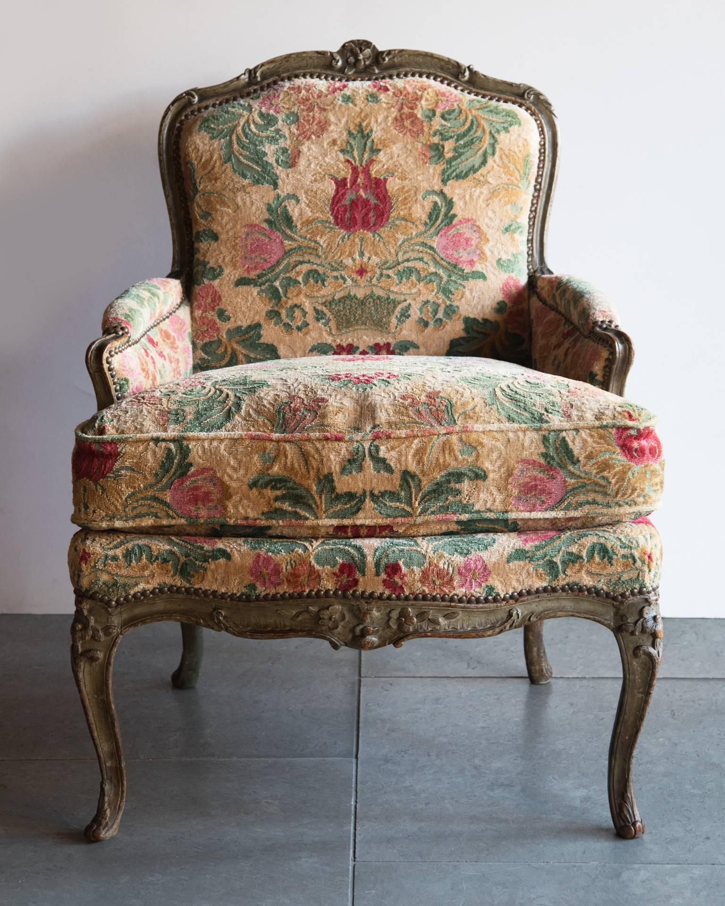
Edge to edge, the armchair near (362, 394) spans 2.1ft.
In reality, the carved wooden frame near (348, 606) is 2.3ft wide.
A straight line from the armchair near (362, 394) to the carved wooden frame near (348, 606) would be 0.8ft long.
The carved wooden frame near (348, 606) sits 5.4ft from the camera.
